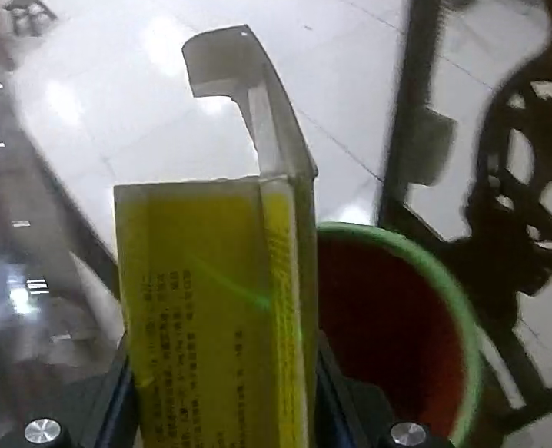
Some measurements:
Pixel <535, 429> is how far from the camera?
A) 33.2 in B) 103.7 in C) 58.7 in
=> A)
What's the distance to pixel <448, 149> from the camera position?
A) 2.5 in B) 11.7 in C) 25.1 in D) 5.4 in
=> C)
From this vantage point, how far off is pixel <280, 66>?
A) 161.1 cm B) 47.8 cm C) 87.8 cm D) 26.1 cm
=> A)
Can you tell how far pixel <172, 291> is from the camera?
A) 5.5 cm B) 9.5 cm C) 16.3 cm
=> B)
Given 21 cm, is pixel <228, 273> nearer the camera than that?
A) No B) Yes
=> B)
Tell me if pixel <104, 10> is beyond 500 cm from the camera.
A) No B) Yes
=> A)
